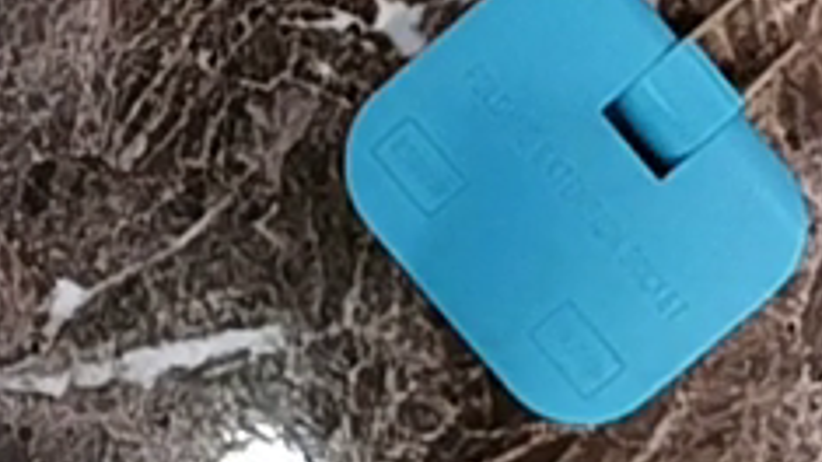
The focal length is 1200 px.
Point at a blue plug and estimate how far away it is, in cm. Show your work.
Position in the image: (575, 183)
Opposite edges: (444, 34), (712, 348)
Size in the image = √((712 - 444)² + (348 - 34)²) = 413 px
Physical size ≈ 6.5 cm
Distance = focal length × physical size / size in the image = 1200 × 6.5 / 413 = 18.9 cm
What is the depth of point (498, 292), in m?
0.188
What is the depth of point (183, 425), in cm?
21.2
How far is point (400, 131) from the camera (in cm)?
18.8
